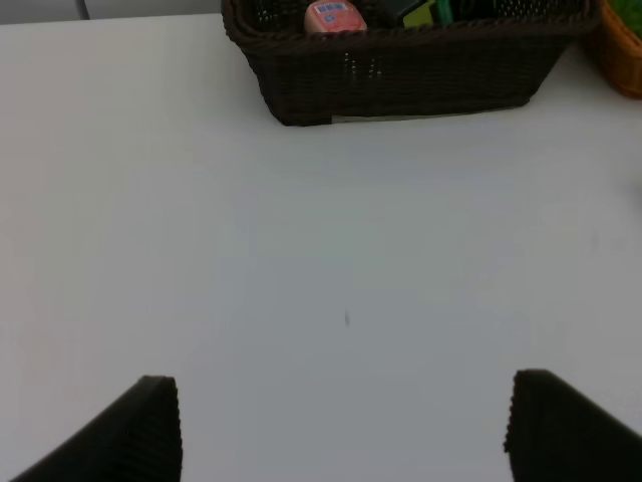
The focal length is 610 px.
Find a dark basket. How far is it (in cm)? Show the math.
Pixel: (402, 76)
Opposite edges: (248, 63), (556, 63)
Size in pixels = 556 - 248 = 308 px
Physical size ~ 25.6 cm
Depth = focal length * physical size / size in pixels = 610 * 25.6 / 308 = 50.7 cm
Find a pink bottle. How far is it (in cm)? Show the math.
Pixel: (331, 17)
Opposite edges: (305, 17), (361, 15)
Size in pixels = sqrt((361 - 305)**2 + (17 - 15)**2) = 56 px
Physical size ~ 5.1 cm
Depth = focal length * physical size / size in pixels = 610 * 5.1 / 56 = 55.6 cm
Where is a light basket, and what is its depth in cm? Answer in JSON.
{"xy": [624, 51], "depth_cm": 54.4}
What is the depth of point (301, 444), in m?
0.379
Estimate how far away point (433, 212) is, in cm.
49.1
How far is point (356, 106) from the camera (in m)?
0.537
